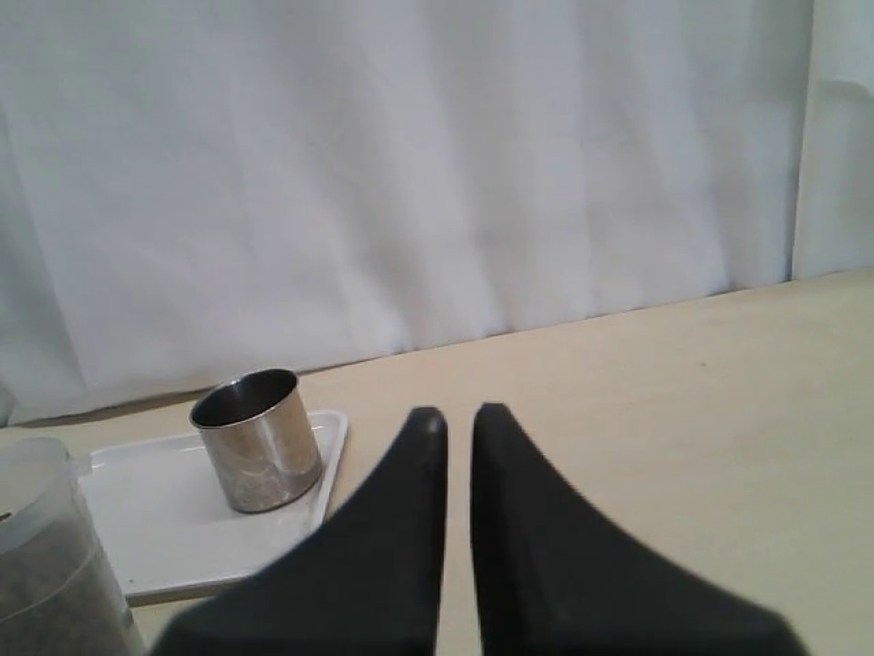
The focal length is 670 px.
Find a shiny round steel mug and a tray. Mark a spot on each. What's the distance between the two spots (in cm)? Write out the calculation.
Shiny round steel mug: at (253, 424), depth ≈ 49.1 cm
Tray: at (174, 540), depth ≈ 50.2 cm
Offset across the image ≈ 10.7 cm
Depth offset = 50.2 − 49.1 = 1.1 cm
Straight-line distance = √(offset across the image² + depth offset²) = √(10.7² + 1.1²) = 10.8 cm
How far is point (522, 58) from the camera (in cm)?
62.9
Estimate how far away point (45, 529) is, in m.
0.269
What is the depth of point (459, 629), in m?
0.376
